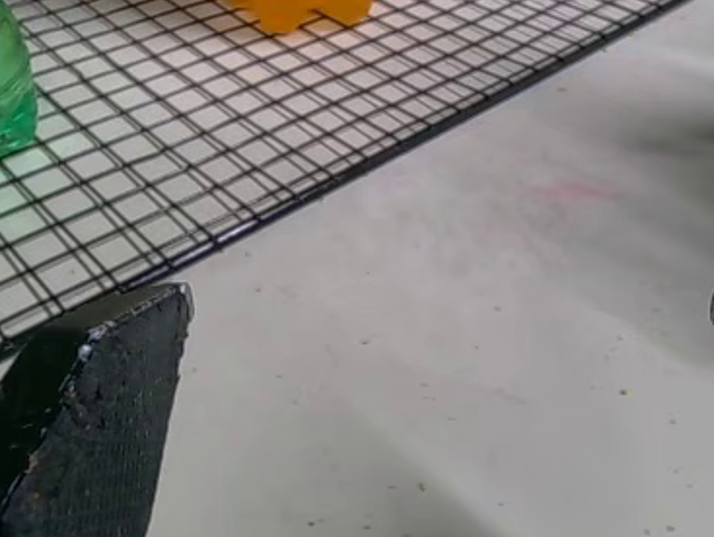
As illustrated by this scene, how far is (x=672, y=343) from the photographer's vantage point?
0.160 m

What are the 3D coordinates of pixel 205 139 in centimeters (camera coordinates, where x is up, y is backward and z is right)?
(3.6, -21.5, -4.2)

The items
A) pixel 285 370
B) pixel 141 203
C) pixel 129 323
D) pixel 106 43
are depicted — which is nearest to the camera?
pixel 129 323

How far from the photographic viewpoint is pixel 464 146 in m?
0.212

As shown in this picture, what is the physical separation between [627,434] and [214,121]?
5.56 inches

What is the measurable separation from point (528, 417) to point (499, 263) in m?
0.043

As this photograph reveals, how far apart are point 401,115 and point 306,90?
32 mm

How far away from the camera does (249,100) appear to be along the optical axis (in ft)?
0.757

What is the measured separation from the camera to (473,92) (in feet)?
0.765

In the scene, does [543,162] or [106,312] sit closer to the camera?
[106,312]

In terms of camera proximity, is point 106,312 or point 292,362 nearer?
point 106,312

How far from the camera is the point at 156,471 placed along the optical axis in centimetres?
8.9

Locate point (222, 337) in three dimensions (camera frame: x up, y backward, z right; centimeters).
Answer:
(-1.4, -16.0, -2.7)

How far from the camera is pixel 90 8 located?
0.897 ft

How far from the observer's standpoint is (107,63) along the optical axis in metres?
0.246

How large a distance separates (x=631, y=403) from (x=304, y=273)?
2.94 inches

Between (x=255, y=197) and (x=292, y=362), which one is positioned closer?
(x=292, y=362)

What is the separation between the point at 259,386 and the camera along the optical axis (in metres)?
0.151

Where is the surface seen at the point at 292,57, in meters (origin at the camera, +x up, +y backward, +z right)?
(0.069, -0.250, -0.021)

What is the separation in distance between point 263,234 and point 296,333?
0.110 ft

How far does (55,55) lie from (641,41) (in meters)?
0.195

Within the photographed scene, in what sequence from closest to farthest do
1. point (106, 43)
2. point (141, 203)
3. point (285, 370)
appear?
1. point (285, 370)
2. point (141, 203)
3. point (106, 43)

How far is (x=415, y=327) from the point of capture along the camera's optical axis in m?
0.163
